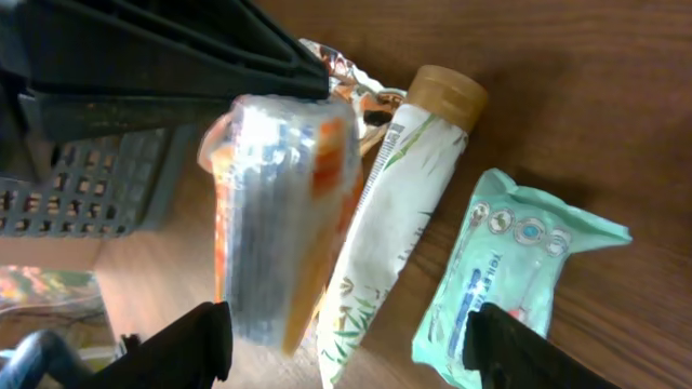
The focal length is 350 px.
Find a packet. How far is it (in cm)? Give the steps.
Location: (283, 217)
Edges: (217, 197), (335, 234)
Apparent size = √((335 - 217)² + (234 - 197)²) = 124 px
Physical size ≈ 3.3 cm
Depth = focal length · physical size / apparent size = 350 · 3.3 / 124 = 9.3 cm
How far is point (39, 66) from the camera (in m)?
0.067
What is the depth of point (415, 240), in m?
0.238
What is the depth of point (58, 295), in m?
2.086
